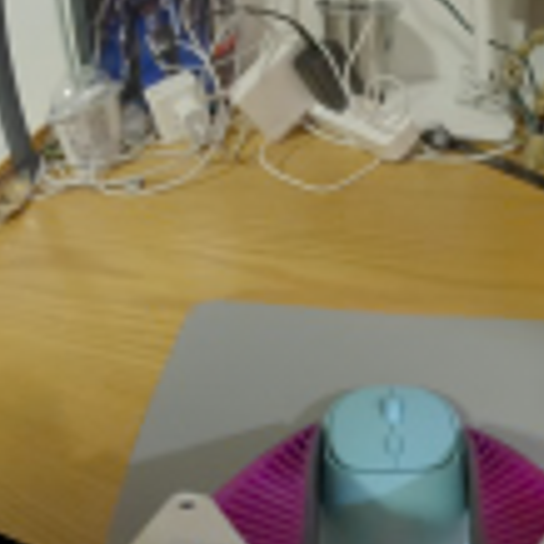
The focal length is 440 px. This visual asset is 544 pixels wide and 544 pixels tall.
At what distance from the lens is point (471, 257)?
0.929ft

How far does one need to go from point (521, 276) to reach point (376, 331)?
113 millimetres

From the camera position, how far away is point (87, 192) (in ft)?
1.42

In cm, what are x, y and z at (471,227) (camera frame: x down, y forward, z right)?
(-3.5, 30.6, 15.0)

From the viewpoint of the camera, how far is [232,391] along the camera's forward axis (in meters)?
0.23

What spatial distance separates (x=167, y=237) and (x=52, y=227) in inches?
5.70

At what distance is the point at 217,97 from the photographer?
50.3 centimetres

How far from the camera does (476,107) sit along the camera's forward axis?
1.356 feet

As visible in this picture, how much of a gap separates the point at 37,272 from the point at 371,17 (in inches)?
15.65

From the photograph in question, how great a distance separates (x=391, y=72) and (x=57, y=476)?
53.8 centimetres

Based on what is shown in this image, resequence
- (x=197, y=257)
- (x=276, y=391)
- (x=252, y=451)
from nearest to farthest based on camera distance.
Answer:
(x=252, y=451) → (x=276, y=391) → (x=197, y=257)

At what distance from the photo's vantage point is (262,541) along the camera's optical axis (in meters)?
0.09

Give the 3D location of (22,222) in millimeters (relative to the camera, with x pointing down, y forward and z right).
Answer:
(-50, 416, -280)

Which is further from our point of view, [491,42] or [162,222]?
[491,42]

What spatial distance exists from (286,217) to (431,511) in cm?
26.0

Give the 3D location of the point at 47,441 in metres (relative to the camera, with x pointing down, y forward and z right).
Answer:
(0.100, 0.225, -0.145)

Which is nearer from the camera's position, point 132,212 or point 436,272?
point 436,272

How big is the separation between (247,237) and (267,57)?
19.2cm

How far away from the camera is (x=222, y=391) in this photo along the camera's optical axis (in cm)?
23.5

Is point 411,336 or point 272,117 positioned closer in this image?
point 411,336

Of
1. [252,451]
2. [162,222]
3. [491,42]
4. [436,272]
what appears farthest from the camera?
[491,42]

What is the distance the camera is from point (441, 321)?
0.25m

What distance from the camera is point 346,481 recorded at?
126mm
